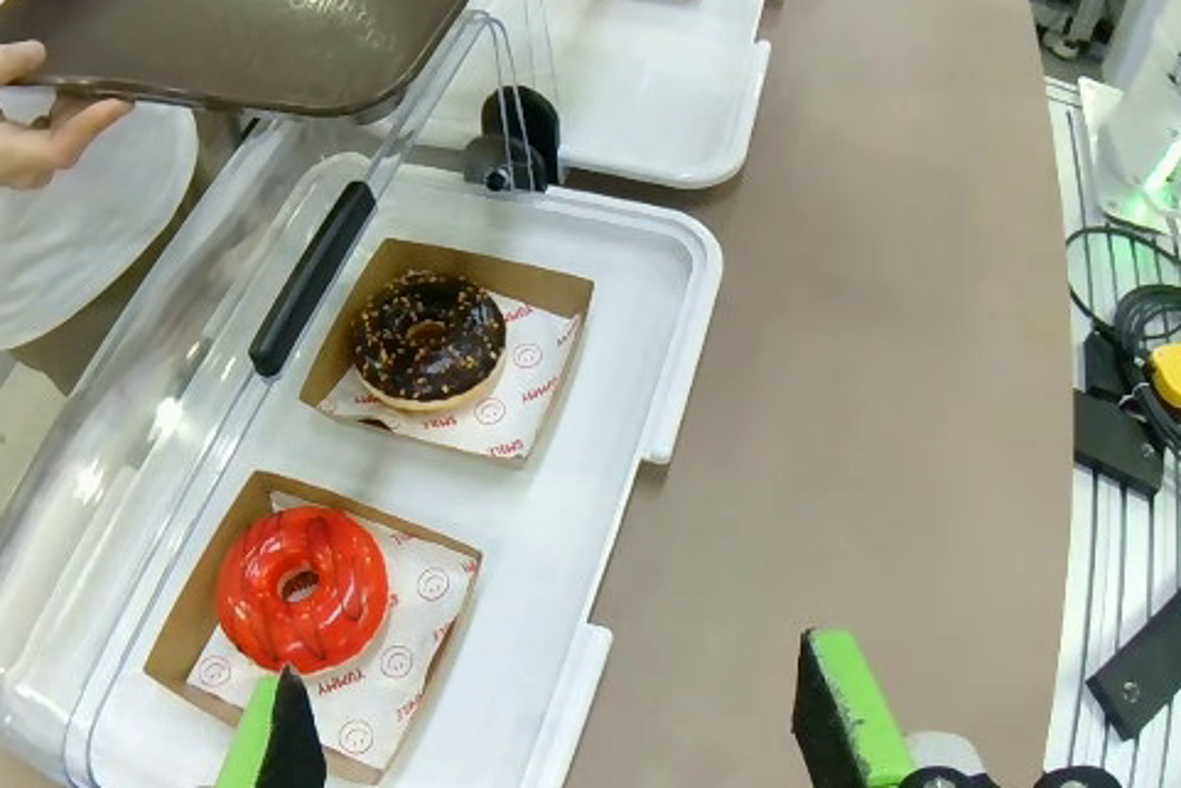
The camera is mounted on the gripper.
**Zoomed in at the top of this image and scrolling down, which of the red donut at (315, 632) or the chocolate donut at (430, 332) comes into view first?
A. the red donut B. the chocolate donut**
B

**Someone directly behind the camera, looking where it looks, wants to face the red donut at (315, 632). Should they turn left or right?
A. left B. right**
A

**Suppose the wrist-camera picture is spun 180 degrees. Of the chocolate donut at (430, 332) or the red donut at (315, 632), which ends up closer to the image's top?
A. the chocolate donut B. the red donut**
B

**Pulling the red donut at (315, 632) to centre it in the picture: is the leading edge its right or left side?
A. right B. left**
A

